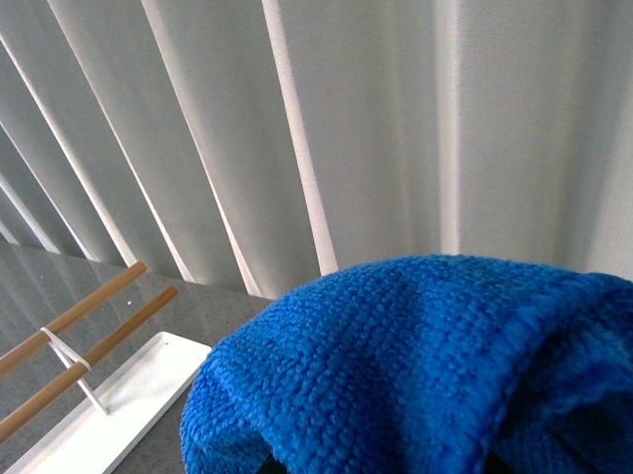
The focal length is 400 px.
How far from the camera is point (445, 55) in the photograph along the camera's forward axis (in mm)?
301

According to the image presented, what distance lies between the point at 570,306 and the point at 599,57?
1.059ft

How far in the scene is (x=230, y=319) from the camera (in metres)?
0.582

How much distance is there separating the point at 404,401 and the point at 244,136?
456 millimetres

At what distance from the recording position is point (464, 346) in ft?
0.220

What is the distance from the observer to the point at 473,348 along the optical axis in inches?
2.61

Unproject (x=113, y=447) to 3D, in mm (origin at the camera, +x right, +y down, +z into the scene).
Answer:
(-219, 228, 421)

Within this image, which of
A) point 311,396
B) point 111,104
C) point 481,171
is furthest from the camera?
point 111,104

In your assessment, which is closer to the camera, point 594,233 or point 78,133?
point 594,233

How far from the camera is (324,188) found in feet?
1.431

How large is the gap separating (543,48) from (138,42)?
0.437 m

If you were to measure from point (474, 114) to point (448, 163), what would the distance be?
0.050m

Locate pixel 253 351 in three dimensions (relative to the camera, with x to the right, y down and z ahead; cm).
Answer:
(-1.3, 2.3, 8.0)

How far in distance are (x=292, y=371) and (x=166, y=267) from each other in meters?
0.727

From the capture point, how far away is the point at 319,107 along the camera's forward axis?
0.392 meters

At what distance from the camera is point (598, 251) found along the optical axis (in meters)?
0.361

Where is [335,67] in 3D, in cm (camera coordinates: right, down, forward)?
(1.8, -16.0, 37.5)

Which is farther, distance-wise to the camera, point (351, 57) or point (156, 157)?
point (156, 157)

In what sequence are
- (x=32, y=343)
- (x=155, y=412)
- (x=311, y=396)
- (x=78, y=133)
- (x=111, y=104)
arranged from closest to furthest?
(x=311, y=396) < (x=32, y=343) < (x=155, y=412) < (x=111, y=104) < (x=78, y=133)

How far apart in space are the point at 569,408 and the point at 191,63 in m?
0.466

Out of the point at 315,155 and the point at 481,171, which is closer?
the point at 481,171

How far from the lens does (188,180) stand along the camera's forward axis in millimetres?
589

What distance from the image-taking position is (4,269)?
3.025 ft
